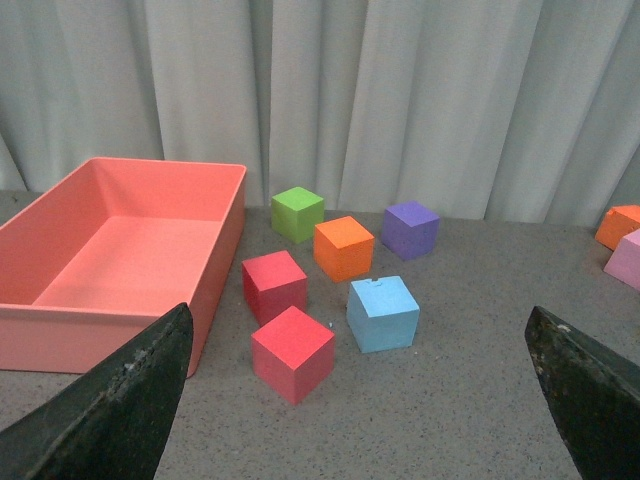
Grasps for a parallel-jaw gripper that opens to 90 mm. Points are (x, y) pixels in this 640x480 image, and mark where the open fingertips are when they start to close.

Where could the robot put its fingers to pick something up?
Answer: [[279, 396], [339, 347]]

